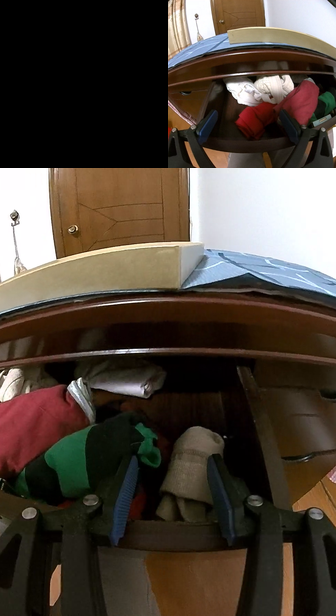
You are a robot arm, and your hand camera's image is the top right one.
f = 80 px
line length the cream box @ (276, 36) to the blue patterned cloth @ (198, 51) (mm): 175
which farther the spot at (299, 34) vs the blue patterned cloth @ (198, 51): blue patterned cloth @ (198, 51)
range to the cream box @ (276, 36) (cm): 13.0
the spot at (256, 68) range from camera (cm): 14.6
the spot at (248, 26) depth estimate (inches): 44.0
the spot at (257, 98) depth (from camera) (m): 0.162
